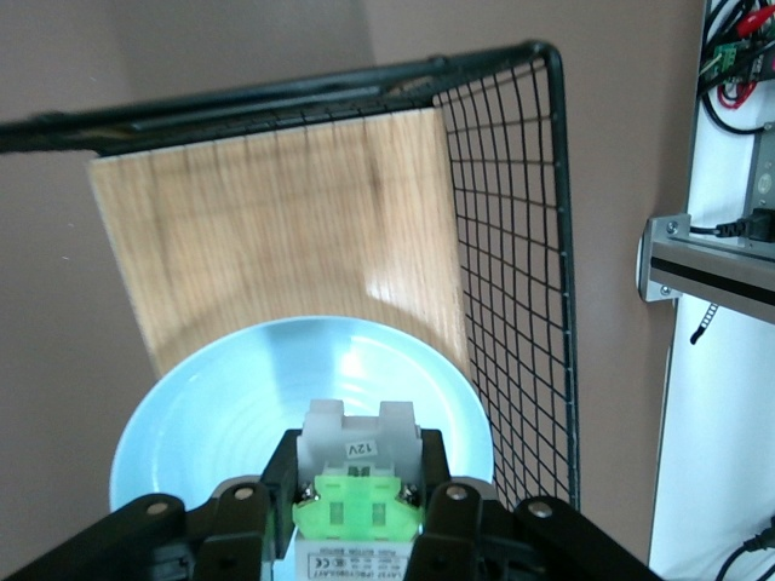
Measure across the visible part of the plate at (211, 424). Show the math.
True size ~ 15.7 cm
Opposite edges: (127, 424), (473, 392)
Size in pixels = sqrt((473 - 127)**2 + (424 - 392)**2) = 347 px
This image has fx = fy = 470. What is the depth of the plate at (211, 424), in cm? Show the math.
Distance from the camera = focal length * true size / size in pixels = 470 * 15.7 / 347 = 21.3 cm
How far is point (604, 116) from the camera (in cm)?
39.2
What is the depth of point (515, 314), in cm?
39.7
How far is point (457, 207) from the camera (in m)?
0.39
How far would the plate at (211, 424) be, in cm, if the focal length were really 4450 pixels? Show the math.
Distance from the camera = focal length * true size / size in pixels = 4450 * 15.7 / 347 = 201.3 cm
